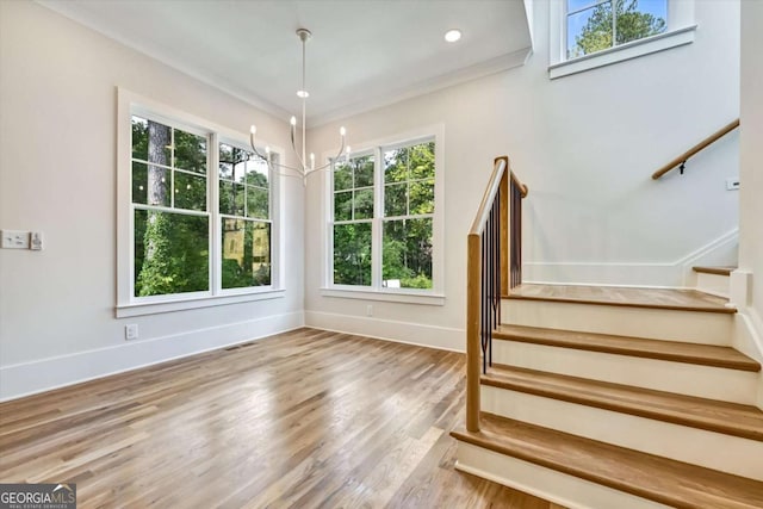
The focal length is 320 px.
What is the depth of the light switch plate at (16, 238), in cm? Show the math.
Opposite edges: (0, 239), (29, 239)
Physical span: about 21.3 cm
Apparent span = 29 - 0 = 29 px
Distance from the camera = focal length * physical span / apparent span = 320 * 21.3 / 29 = 235.0 cm
